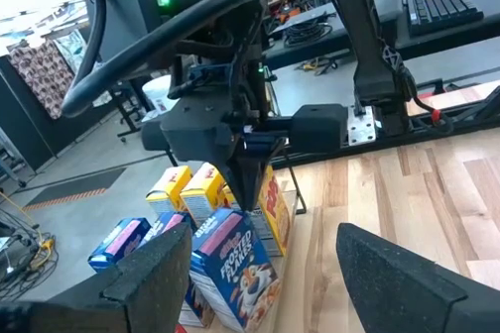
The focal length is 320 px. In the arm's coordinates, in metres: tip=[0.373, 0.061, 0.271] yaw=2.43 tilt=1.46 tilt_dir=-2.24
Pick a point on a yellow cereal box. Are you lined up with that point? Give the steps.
Yellow cereal box: pixel (164, 198)
Where the gripper would land, going straight down: below the image
Offset right in the image ≈ -0.151 m
Offset up in the image ≈ 0.281 m
Image right, in the arm's axes = (cos(yaw), sin(yaw)) = (cos(2.43), sin(2.43)) = (-0.757, 0.653)
Image up, in the arm's axes = (-sin(yaw), cos(yaw)) = (-0.653, -0.757)
Move = offset right × image right + offset up × image up = -0.151 × (-0.757, 0.653) + 0.281 × (-0.653, -0.757) = (-0.069, -0.311) m
New position = tip + move = (0.373, 0.061) + (-0.069, -0.311) = (0.304, -0.250) m
Length of the move = √((-0.069)² + (-0.311)²) = 0.319 m
Lined up (within 0.02 m)? 0.319 ≥ 0.02, so no
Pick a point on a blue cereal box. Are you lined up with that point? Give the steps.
Blue cereal box: pixel (234, 276)
Where the gripper would land, going straight down: below the image
Offset right in the image ≈ -0.070 m
Offset up in the image ≈ 0.153 m
Image right, in the arm's axes = (cos(yaw), sin(yaw)) = (cos(2.43), sin(2.43)) = (-0.757, 0.653)
Image up, in the arm's axes = (-sin(yaw), cos(yaw)) = (-0.653, -0.757)
Move = offset right × image right + offset up × image up = -0.070 × (-0.757, 0.653) + 0.153 × (-0.653, -0.757) = (-0.047, -0.162) m
New position = tip + move = (0.373, 0.061) + (-0.047, -0.162) = (0.326, -0.101) m
Length of the move = √((-0.047)² + (-0.162)²) = 0.169 m
Lined up (within 0.02 m)? 0.169 ≥ 0.02, so no
